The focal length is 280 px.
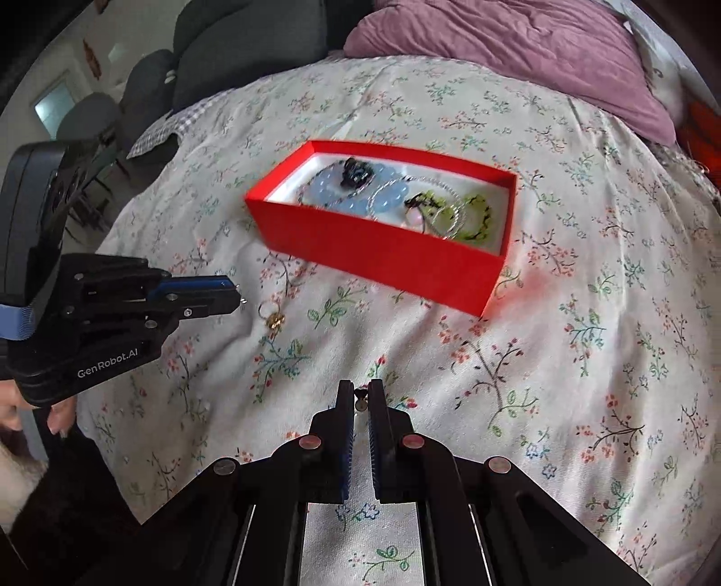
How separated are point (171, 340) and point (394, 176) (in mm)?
222

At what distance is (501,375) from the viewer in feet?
0.49

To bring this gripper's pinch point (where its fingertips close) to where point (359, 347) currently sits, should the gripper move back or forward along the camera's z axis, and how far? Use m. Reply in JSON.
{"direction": "forward", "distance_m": 0.044}

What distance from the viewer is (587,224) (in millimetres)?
186

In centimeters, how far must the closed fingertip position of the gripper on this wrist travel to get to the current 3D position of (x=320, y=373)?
4.9

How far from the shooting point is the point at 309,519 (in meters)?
0.12

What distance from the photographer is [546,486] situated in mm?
110

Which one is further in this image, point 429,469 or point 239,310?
point 239,310

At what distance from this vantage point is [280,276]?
0.684 feet

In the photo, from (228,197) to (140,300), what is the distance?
0.20 meters

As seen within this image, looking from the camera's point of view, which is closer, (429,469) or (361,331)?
(429,469)

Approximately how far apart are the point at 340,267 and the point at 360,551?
7.25 inches

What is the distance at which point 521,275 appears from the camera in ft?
0.59

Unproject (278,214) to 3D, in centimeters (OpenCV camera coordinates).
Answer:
(-5.7, -7.0, 17.5)

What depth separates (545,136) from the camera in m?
0.24

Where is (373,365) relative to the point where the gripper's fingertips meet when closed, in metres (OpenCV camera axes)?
(0.006, -0.007, 0.038)

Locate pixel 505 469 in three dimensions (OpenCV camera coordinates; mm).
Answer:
(40, 43, 62)

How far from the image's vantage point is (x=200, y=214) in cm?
26.7

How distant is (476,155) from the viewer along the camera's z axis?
0.24 m

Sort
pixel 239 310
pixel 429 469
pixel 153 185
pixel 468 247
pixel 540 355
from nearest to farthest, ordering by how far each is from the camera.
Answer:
pixel 429 469 < pixel 468 247 < pixel 540 355 < pixel 239 310 < pixel 153 185

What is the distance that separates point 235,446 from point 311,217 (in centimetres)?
15.1

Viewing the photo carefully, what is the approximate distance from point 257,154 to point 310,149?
0.15 m

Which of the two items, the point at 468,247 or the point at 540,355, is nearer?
the point at 468,247

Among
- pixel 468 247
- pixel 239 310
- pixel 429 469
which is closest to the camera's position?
pixel 429 469

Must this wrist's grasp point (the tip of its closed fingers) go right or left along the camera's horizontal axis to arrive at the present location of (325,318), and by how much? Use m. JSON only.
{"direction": "left", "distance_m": 0.026}

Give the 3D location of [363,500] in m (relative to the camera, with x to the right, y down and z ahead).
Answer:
(0.001, 0.098, 0.125)

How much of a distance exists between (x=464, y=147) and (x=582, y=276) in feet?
0.60
